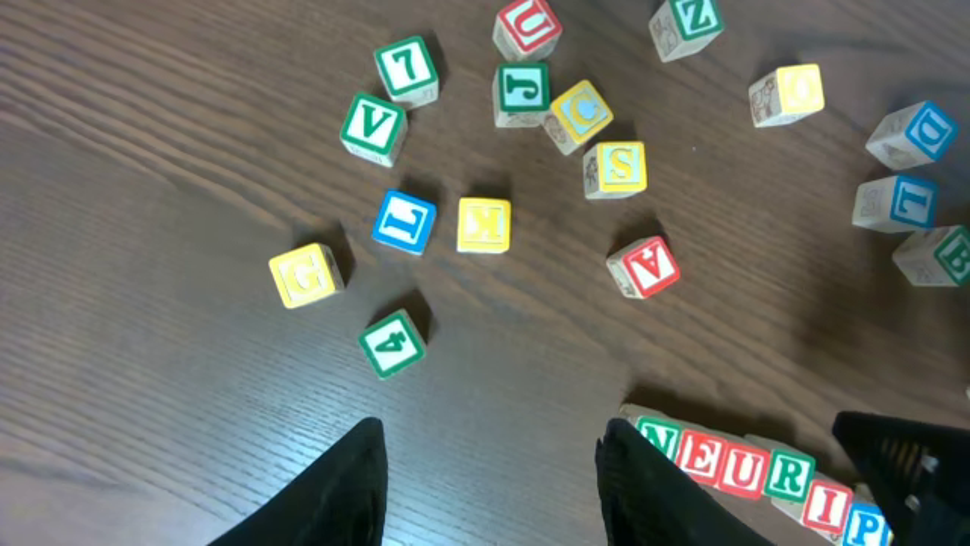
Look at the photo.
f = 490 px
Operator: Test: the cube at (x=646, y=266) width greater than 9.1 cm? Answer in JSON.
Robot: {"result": false}
